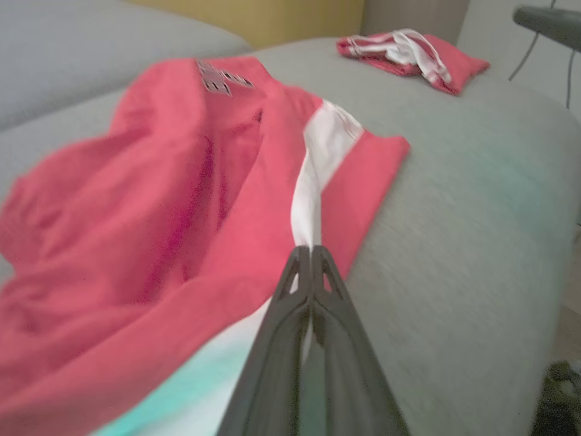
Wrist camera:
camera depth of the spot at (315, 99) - 260 mm.
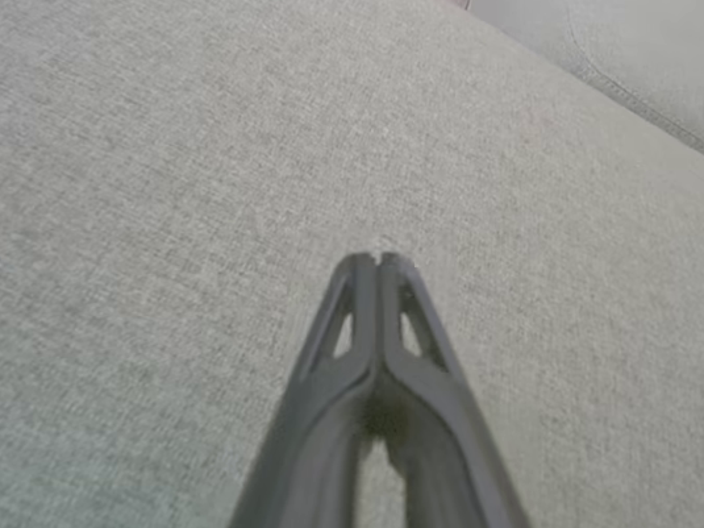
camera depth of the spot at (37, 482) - 124 mm.
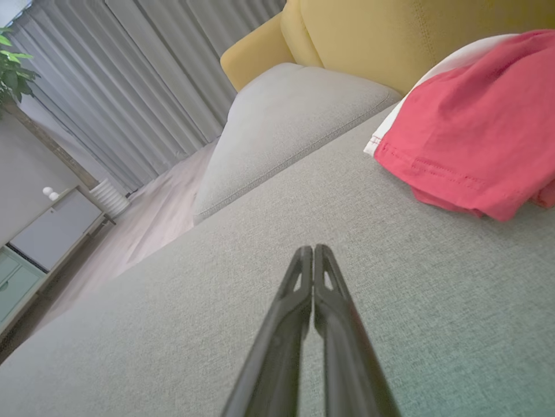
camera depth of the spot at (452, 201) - 170 mm.
